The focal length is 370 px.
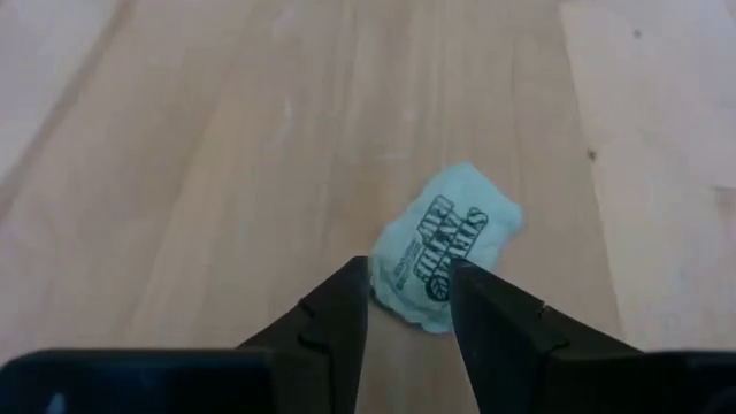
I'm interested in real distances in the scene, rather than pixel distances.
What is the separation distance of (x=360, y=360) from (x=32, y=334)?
8.3 centimetres

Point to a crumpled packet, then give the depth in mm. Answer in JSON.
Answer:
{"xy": [396, 301], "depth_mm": 104}

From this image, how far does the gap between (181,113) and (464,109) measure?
0.335ft

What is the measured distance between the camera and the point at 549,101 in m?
0.148

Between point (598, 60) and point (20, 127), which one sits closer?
point (20, 127)

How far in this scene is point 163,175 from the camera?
11.7 cm

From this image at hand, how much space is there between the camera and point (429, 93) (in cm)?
14.3

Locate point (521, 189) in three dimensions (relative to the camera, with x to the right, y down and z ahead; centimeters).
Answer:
(5.2, -0.7, 12.8)

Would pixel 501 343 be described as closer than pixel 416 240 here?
Yes

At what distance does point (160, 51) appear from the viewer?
0.140 meters

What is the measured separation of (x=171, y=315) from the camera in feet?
0.325

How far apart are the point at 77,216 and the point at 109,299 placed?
0.029 metres

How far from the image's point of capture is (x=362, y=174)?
4.90 inches

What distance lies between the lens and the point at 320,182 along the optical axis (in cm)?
12.1

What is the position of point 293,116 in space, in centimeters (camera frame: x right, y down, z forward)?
(-2.7, -3.3, 13.2)

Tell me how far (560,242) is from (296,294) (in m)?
0.085

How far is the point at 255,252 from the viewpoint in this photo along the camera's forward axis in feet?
0.357

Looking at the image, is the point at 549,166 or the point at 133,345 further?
the point at 549,166
